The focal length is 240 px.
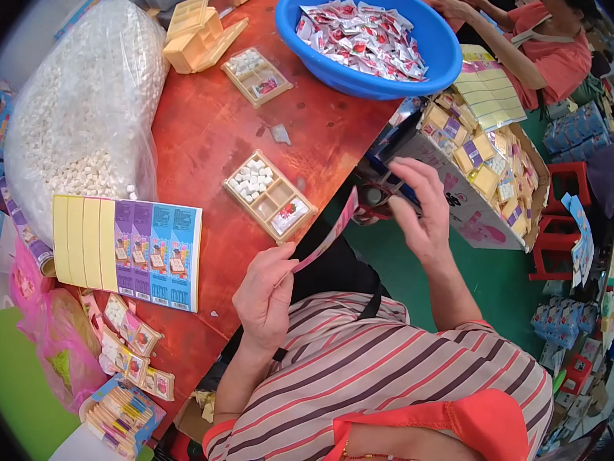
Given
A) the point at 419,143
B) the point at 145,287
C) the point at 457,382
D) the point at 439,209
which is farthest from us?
the point at 419,143

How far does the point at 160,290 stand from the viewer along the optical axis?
1.116ft

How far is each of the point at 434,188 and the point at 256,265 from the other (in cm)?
21.3

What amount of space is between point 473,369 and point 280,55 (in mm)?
566

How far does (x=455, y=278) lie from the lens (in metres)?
0.275

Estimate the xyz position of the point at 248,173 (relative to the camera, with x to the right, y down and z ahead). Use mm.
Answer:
(-91, -88, 353)

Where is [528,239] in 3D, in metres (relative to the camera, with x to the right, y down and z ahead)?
(0.713, 0.024, 0.514)

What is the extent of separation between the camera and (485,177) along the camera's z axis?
49.7 cm

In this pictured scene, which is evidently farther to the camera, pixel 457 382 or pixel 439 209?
pixel 439 209

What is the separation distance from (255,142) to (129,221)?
0.843ft

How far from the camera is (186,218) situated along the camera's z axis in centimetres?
33.8

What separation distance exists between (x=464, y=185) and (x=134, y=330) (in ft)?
2.731

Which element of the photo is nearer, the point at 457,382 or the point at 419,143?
the point at 457,382

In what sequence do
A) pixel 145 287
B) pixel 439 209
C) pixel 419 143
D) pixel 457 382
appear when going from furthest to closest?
pixel 419 143
pixel 145 287
pixel 439 209
pixel 457 382

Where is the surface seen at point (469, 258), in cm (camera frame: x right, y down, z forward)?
(105.8, 18.0, 127.4)

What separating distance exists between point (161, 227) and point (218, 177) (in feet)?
0.413

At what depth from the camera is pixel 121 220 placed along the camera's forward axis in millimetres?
315

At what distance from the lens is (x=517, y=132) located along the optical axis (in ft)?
1.700

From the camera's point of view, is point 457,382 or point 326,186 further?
point 326,186

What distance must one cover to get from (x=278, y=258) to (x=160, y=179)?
11.28 inches

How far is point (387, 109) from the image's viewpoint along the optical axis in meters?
0.371

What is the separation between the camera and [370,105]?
0.373 metres

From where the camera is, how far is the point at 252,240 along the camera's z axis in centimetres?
36.4
